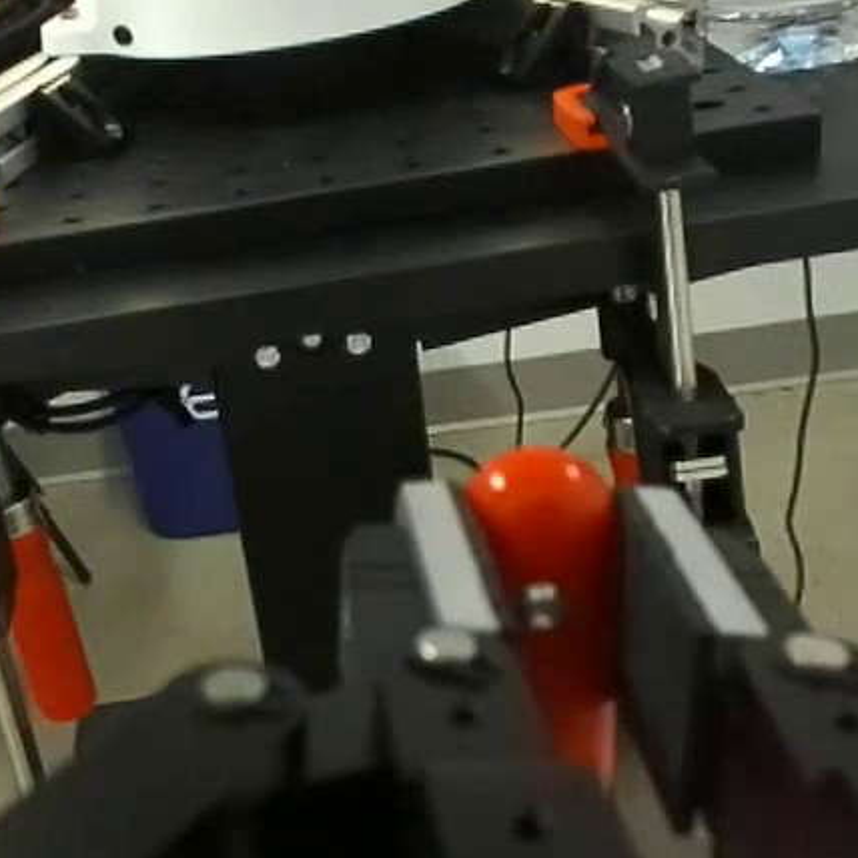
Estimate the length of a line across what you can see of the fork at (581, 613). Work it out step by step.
True size ≈ 3.3 cm
Edge pixels: (523, 448), (617, 713)
Size in the image = sqrt((617 - 523)^2 + (713 - 448)^2) = 281 px
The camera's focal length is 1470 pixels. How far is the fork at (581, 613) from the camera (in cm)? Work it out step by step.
Depth = focal length * true size / size in the image = 1470 * 3.3 / 281 = 17.3 cm
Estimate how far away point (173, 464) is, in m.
1.795
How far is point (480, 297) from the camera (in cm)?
39.1
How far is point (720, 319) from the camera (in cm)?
199.9
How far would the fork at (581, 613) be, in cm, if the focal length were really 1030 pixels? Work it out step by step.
Depth = focal length * true size / size in the image = 1030 * 3.3 / 281 = 12.1 cm
